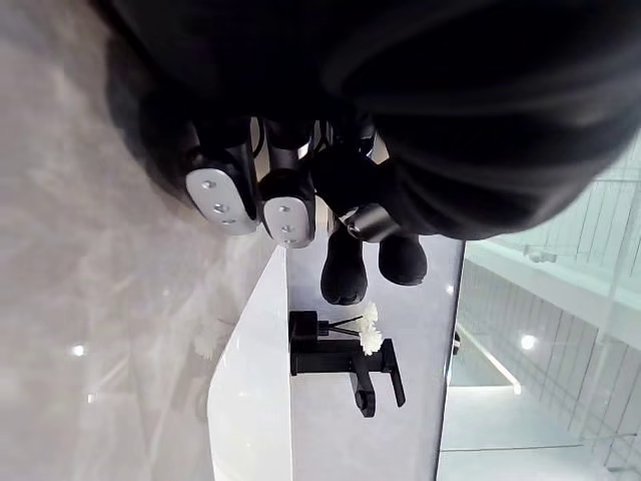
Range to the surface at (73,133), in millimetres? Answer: It's about 54 mm away.
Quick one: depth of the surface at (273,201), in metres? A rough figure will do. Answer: It's about 0.09 m away.
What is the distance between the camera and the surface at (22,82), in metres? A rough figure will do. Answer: Somewhere near 0.05 m.
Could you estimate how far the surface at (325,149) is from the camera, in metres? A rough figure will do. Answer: Estimated at 0.09 m.
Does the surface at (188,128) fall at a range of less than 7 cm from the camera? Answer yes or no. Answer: No
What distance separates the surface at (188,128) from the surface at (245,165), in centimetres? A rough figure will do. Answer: Looks like 2 cm.
